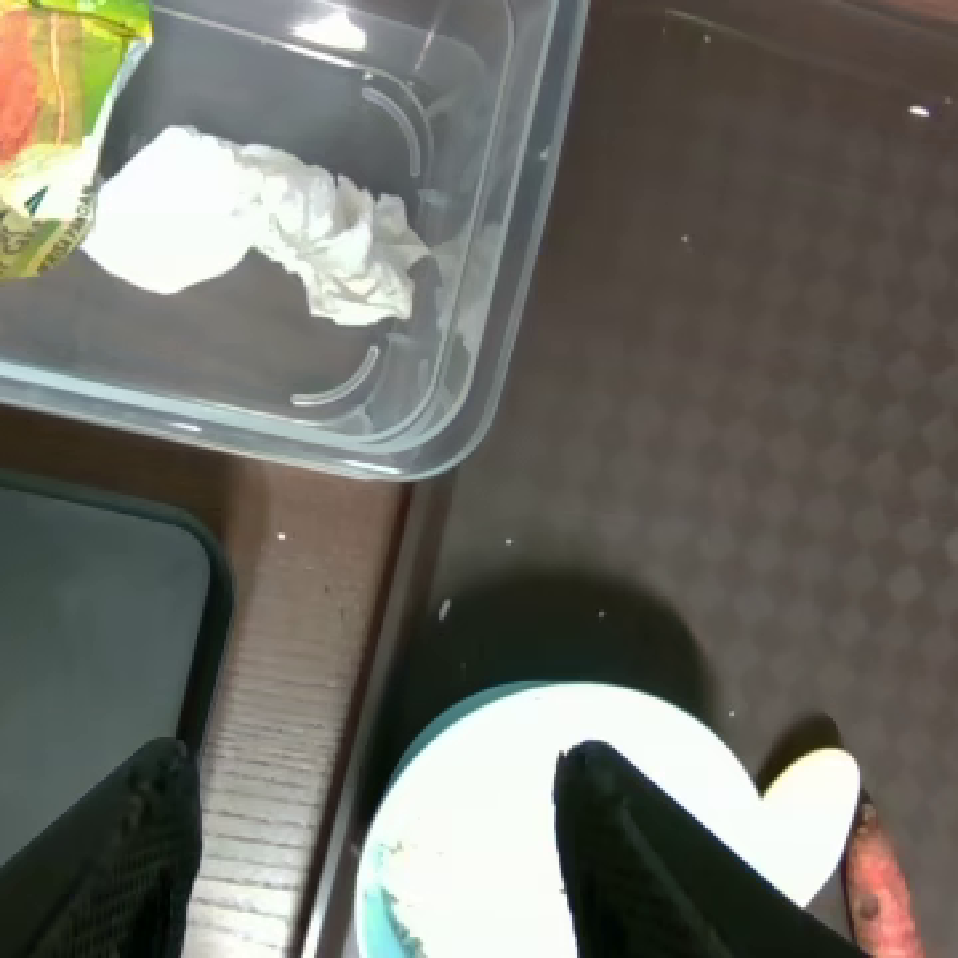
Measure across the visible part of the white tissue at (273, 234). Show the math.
Physical size ≈ 8.7 cm
Edges: (102, 193), (412, 268)
Apparent size = √((412 - 102)² + (268 - 193)²) = 319 px
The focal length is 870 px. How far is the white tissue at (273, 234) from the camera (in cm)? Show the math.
Distance = focal length × physical size / apparent size = 870 × 8.7 / 319 = 23.7 cm
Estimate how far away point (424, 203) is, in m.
0.274
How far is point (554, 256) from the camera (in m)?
0.283
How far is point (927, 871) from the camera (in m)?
0.302
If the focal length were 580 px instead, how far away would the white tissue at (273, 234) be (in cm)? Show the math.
Distance = focal length × physical size / apparent size = 580 × 8.7 / 319 = 15.8 cm
